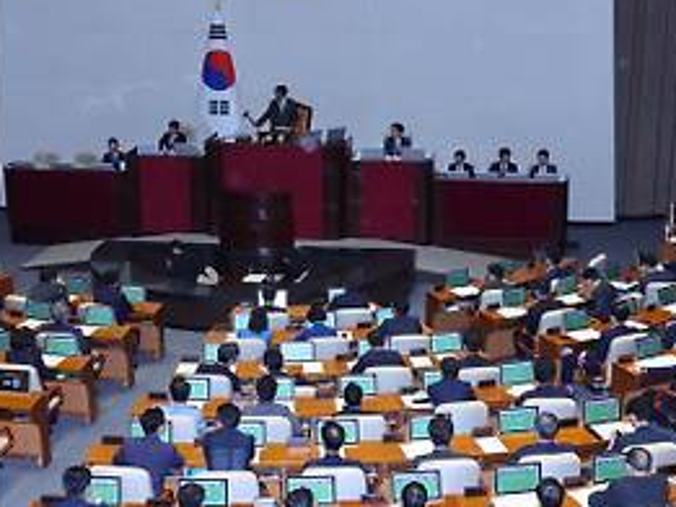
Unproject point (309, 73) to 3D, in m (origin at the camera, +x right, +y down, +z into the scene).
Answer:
(-0.53, -3.36, 23.67)

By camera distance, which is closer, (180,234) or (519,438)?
(519,438)

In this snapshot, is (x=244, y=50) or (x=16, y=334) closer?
(x=16, y=334)

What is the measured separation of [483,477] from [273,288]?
7.06 meters

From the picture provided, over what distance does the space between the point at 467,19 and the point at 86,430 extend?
11.7m

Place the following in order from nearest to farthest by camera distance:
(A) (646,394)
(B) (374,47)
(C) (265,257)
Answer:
(A) (646,394)
(C) (265,257)
(B) (374,47)

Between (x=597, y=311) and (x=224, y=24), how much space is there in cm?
996

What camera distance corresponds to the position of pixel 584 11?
74.4 feet

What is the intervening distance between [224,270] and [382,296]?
8.06ft

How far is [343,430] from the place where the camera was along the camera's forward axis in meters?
11.5

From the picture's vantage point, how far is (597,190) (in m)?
23.7

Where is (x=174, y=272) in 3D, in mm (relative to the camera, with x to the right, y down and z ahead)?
(-2508, 296, 19551)

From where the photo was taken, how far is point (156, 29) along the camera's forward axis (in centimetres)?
2367

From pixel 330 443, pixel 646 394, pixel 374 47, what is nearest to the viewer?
pixel 330 443

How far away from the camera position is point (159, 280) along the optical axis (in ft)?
63.6

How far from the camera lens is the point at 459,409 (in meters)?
12.3

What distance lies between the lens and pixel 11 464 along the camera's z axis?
45.3ft

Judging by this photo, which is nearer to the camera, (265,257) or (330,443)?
(330,443)

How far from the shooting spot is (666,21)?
23.1 m

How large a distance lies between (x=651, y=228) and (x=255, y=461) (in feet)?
45.9

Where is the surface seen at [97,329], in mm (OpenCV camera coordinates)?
(-2995, 948, 15832)

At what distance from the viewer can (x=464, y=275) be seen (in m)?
17.5

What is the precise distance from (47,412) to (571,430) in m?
5.56
